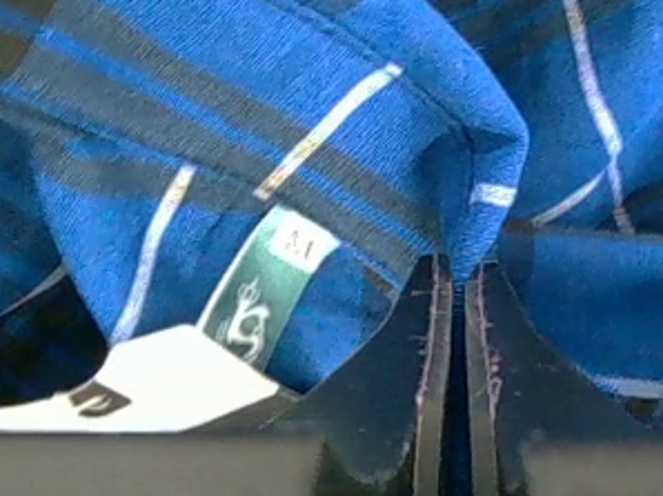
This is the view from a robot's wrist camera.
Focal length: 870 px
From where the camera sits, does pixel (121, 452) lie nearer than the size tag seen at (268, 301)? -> yes
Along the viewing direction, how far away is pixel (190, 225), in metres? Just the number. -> 0.134
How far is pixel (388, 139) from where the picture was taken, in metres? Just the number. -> 0.127
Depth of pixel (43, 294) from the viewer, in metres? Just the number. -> 0.166
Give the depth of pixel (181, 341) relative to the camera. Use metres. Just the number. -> 0.138
